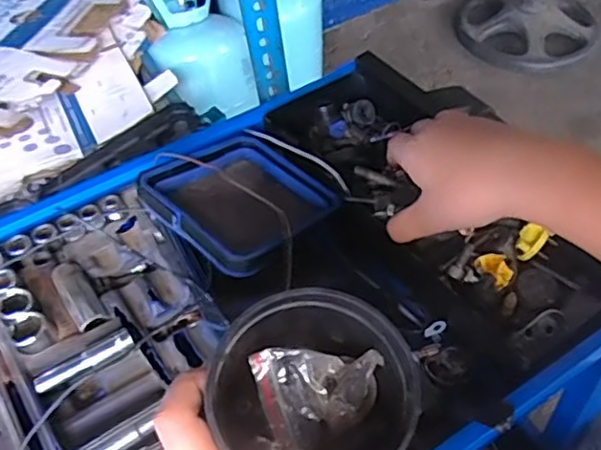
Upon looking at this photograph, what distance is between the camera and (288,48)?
4.929 feet

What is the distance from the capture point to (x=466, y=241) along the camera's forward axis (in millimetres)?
443

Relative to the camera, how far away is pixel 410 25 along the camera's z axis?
1.77 metres

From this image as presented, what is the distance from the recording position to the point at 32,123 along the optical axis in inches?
47.37

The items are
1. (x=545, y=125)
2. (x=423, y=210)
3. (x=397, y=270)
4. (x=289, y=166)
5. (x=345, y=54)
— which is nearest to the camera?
(x=423, y=210)

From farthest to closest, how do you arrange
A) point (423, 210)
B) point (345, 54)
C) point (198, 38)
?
point (345, 54) > point (198, 38) > point (423, 210)

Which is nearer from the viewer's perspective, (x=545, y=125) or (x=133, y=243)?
(x=133, y=243)

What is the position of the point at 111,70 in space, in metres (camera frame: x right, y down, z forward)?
(-0.350, -0.289, 1.240)

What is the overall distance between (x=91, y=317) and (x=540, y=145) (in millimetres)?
319

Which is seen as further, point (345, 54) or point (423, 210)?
point (345, 54)

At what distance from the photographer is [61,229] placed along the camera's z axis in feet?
1.63

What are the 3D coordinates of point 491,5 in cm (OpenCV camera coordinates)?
(53.5, -61.6, 174.4)

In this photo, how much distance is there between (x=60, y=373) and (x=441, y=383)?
0.25m

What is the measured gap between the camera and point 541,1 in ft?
5.50

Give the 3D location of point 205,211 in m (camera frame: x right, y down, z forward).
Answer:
(-0.069, -0.009, 0.474)

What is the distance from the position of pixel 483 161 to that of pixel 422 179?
50 mm

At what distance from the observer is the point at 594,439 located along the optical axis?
0.53 meters

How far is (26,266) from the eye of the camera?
47.9 centimetres

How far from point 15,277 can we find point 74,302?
4.8 centimetres

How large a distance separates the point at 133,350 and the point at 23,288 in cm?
9.3

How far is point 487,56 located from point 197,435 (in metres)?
1.55

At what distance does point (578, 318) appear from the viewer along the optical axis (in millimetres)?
412
